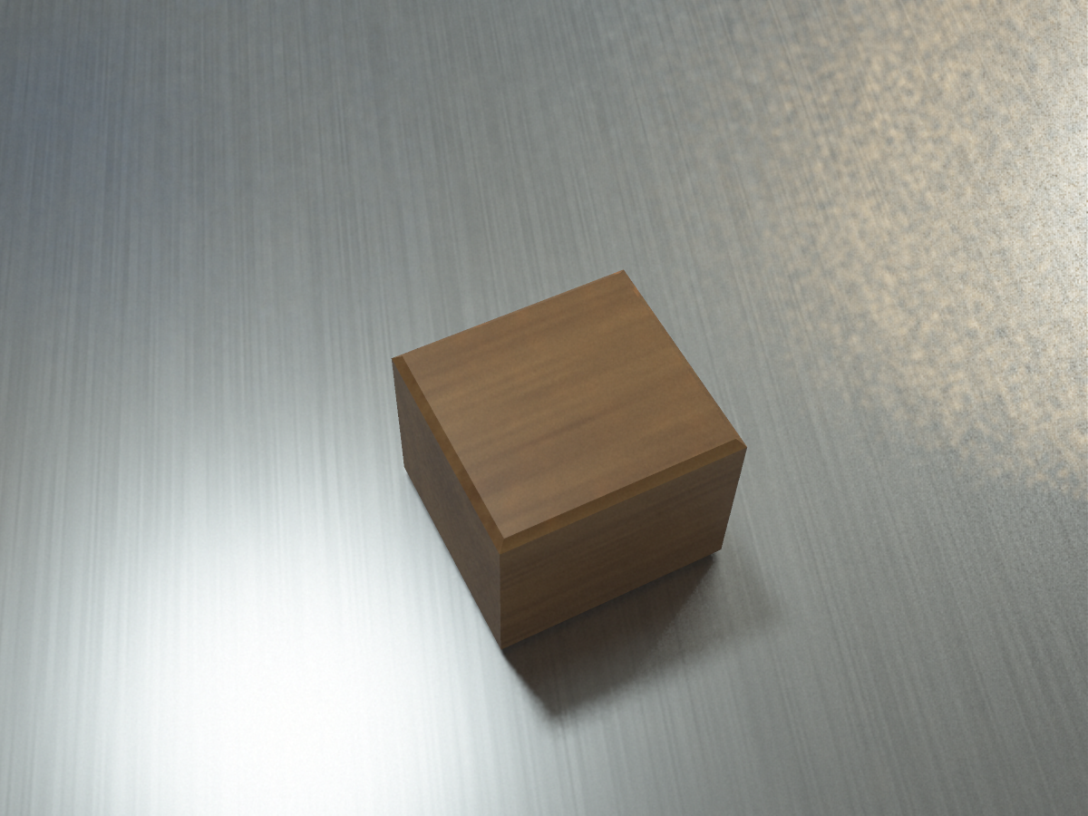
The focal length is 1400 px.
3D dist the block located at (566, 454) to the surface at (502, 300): 66 millimetres
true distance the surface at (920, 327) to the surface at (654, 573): 75 millimetres
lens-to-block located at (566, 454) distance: 203 millimetres
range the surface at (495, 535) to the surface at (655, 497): 25 millimetres
